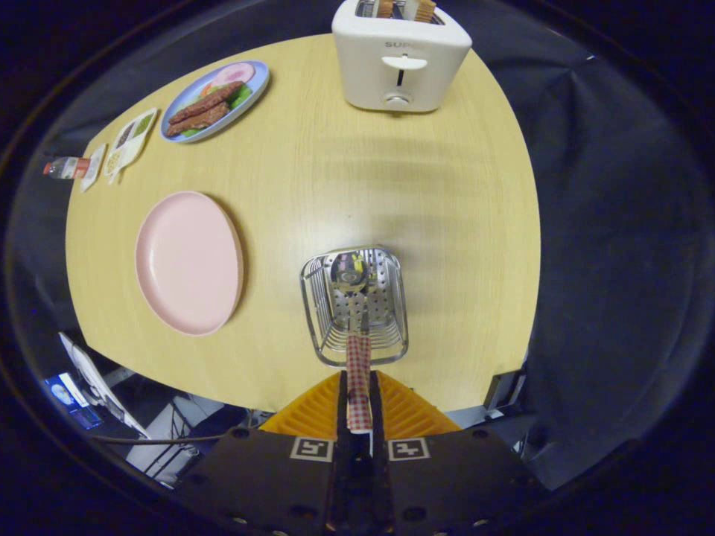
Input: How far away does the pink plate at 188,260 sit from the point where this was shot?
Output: 27.0 cm.
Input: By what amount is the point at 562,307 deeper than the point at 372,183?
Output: 4.8 cm.
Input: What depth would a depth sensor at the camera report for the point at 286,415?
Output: 8.3 cm.
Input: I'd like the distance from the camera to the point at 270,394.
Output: 29.2 cm.
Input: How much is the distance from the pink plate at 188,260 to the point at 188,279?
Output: 2.9 cm.
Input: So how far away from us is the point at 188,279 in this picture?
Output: 27.2 cm.
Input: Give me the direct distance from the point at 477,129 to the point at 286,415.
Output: 39.3 cm.
